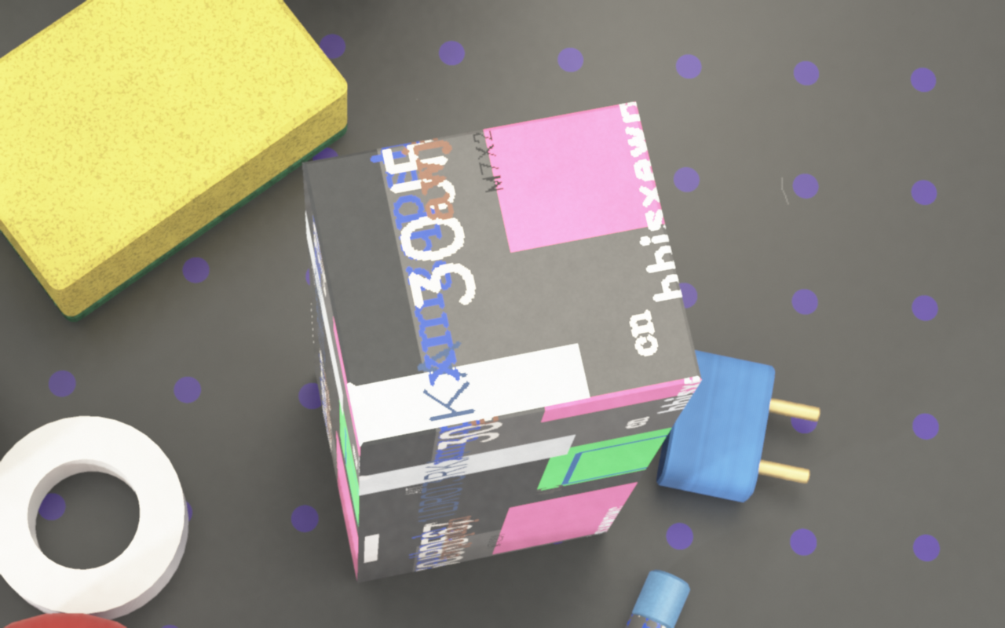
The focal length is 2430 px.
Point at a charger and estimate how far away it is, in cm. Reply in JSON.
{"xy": [727, 431], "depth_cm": 70.6}
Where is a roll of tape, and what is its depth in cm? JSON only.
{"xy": [67, 458], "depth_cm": 69.6}
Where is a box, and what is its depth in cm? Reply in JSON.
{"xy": [493, 336], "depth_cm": 52.2}
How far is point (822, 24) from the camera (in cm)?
76.4
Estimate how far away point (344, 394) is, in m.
0.544
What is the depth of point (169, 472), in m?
0.696
